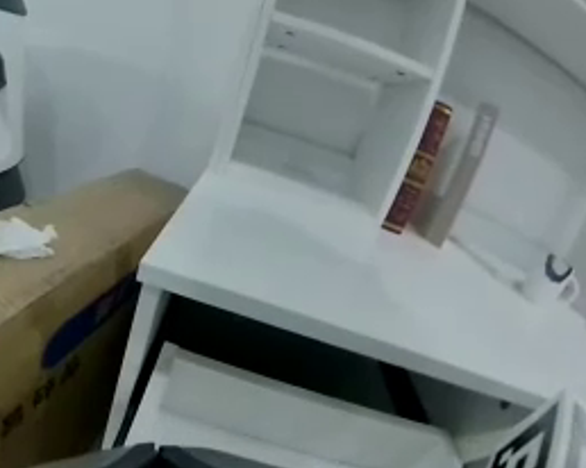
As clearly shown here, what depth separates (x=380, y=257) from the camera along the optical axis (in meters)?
0.452

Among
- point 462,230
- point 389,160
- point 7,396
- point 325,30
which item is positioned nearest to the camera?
point 7,396

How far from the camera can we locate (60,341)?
0.291 metres

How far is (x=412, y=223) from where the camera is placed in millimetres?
777

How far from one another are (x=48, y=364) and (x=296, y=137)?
0.658m

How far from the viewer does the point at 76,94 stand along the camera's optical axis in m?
0.689

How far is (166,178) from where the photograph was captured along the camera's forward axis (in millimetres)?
776

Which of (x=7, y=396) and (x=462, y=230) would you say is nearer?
(x=7, y=396)

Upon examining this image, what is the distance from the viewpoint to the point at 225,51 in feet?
2.324

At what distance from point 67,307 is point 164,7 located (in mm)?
691

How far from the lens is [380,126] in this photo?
0.701 m

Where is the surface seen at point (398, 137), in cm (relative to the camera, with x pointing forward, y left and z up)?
(60.8, -18.1, 16.0)

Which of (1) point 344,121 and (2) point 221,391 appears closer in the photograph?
(2) point 221,391

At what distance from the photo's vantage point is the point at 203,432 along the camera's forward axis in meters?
0.319

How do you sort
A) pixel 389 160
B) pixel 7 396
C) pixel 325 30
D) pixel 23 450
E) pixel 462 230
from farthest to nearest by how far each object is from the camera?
pixel 462 230 → pixel 389 160 → pixel 325 30 → pixel 23 450 → pixel 7 396

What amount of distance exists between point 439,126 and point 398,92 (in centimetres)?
12.2

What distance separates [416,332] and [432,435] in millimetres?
177

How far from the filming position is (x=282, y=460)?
0.337m

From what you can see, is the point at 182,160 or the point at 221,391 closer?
the point at 221,391

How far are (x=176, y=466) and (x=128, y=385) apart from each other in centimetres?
22.5

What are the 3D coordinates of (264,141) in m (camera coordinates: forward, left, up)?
(0.762, 0.055, 0.201)

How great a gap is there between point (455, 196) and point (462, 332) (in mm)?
400

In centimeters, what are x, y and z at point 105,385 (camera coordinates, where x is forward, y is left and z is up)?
(47.7, 29.8, -25.6)
